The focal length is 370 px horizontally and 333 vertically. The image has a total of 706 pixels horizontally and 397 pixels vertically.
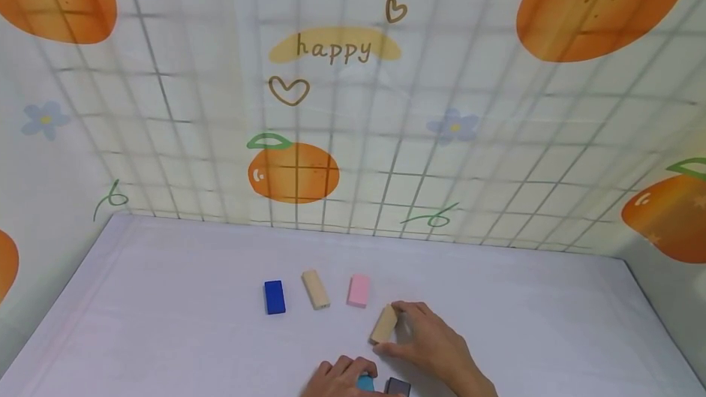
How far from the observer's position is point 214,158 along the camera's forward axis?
0.606 m

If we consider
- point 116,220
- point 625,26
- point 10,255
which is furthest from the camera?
point 116,220

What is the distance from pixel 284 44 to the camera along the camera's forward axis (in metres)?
0.446

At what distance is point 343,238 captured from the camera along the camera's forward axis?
758 millimetres

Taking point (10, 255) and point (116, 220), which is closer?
point (10, 255)

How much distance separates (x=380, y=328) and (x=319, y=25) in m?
0.490

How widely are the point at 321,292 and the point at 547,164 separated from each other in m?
0.415

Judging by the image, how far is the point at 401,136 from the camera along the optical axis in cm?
55.9

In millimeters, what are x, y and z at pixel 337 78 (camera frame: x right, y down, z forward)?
(-22, -176, 485)

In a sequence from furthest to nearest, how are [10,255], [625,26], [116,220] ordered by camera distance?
[116,220], [10,255], [625,26]

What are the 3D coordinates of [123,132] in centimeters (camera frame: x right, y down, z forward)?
(-38.3, -12.2, 56.8)

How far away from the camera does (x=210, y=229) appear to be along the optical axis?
28.98 inches

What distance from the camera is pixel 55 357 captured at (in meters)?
0.513

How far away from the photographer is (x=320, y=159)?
1.965ft

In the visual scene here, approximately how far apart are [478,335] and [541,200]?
267 mm

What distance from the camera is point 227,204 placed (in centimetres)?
70.9

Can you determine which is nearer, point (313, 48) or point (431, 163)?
point (313, 48)

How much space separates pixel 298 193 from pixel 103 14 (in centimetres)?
41.1

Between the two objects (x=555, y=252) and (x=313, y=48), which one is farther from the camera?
(x=555, y=252)

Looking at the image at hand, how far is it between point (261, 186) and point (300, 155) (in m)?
0.109

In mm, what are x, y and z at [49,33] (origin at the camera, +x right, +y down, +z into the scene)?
(-404, -243, 432)

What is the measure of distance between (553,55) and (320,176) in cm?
35.9

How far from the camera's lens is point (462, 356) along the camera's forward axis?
513 mm
